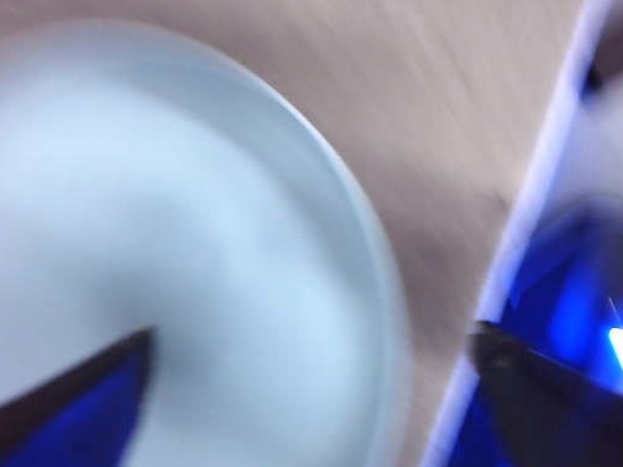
Along the viewing direction, how far away is the spot at pixel x=604, y=463? Report lengths in cm. Digits only.
6
What depth does the camera see the spot at pixel x=187, y=166 at? Report lengths in cm. Digits only.
21
I want to know how far the spot at pixel x=148, y=184 is from the camera. Report lengths in cm. Digits only.
21
What distance separates the blue plate @ x=100, y=242 from the camera? Report lengths in cm. Digits only.
22
Can you tell how far the spot at pixel x=599, y=45 is from the camera? Report lengths in cm. Digits only.
21
What's the distance from my viewpoint to the spot at pixel x=323, y=243? Report lengths in cm. Digits only.
20
Would you say the spot at pixel x=218, y=200 lies more than 10 cm from where the camera is? (Y/N)
Y
